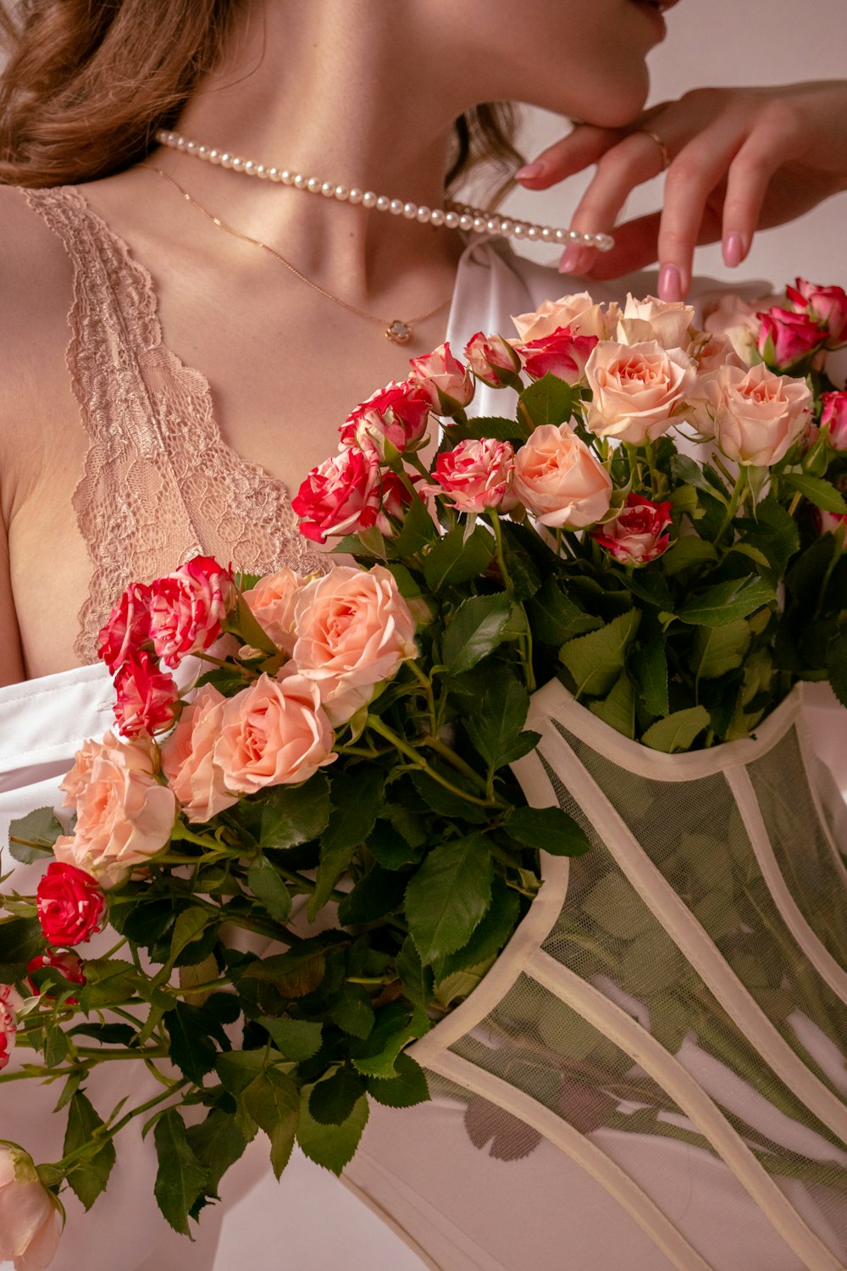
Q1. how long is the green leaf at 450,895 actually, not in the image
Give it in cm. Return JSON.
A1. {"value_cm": 4.6}

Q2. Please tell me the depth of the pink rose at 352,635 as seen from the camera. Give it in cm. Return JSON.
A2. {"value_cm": 55.8}

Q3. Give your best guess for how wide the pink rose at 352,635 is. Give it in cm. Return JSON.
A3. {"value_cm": 5.1}

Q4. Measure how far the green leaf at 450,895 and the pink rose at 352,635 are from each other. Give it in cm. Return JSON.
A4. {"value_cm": 10.1}

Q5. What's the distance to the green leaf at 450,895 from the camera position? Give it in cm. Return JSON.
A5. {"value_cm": 59.5}

